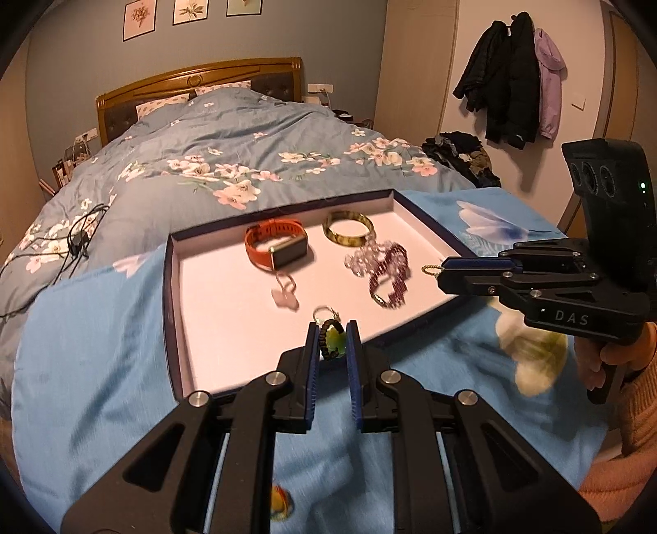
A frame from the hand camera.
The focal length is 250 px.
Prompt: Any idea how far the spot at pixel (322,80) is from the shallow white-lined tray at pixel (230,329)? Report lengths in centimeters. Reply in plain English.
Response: Somewhere around 245cm.

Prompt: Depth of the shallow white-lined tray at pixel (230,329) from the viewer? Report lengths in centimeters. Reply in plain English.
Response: Close to 19cm.

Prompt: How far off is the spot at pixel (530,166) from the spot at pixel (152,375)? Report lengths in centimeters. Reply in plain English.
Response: Roughly 182cm.

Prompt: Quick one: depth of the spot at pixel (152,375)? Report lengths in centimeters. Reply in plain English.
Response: The depth is 15cm.

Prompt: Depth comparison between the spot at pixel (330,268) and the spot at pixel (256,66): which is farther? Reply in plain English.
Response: The spot at pixel (256,66) sits farther back.

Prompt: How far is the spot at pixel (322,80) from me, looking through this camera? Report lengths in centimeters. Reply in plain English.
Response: The spot at pixel (322,80) sits about 189cm away.

